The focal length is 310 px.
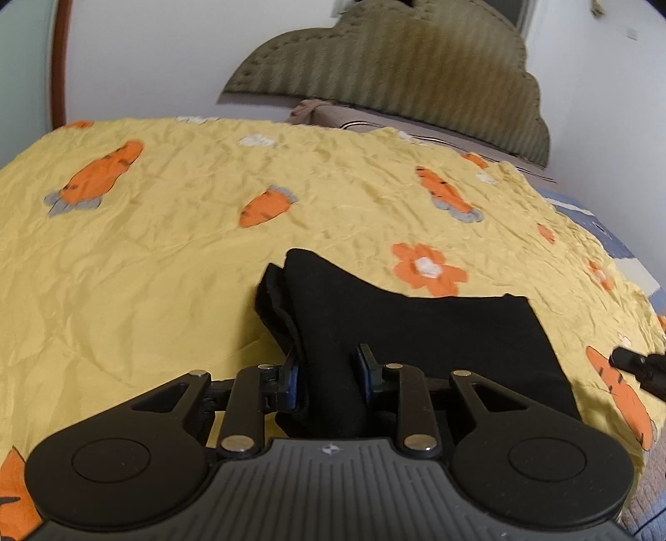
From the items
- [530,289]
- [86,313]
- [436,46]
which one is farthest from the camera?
[436,46]

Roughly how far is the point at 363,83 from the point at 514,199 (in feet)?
2.89

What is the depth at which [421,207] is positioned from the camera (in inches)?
17.99

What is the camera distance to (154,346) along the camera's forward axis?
187 millimetres

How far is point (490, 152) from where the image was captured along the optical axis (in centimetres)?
146.1

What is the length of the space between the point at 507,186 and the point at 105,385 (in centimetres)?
91.5

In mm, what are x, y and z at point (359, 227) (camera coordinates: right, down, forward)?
(35, -58, 370)

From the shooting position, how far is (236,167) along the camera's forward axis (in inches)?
16.25

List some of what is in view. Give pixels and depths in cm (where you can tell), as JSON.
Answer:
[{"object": "black pants", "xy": [416, 333]}, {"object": "olive quilted headboard", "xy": [416, 71], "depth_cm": 116.6}, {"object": "yellow bedspread", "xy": [167, 258], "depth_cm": 25.2}]

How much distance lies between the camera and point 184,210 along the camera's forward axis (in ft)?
1.02

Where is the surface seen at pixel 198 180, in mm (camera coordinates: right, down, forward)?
(-171, -123, 365)

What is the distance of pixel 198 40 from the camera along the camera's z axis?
0.87m

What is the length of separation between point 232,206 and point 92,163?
260mm

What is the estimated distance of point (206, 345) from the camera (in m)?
0.20

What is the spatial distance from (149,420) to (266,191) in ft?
1.16

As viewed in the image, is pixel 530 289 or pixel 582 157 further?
pixel 582 157

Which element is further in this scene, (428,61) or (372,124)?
(428,61)

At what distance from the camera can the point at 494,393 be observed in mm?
78
